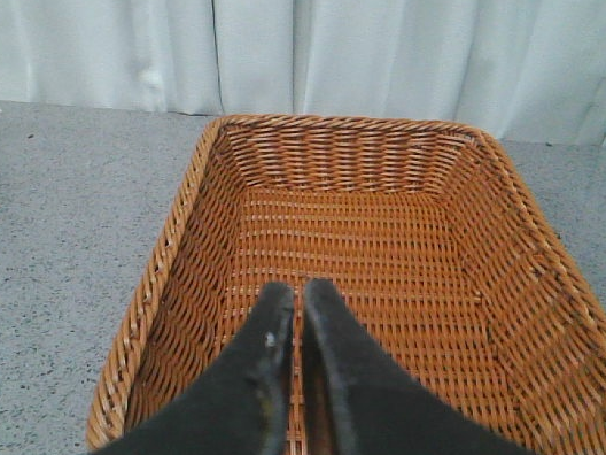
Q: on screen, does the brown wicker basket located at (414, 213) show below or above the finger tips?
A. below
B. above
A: B.
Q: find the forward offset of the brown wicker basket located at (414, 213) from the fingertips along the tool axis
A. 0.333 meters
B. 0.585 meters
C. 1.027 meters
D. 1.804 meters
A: A.
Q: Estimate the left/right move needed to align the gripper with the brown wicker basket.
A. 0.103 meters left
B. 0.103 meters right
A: B.
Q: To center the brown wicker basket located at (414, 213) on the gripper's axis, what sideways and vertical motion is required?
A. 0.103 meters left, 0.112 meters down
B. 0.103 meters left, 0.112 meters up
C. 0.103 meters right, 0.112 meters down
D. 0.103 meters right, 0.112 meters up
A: C.
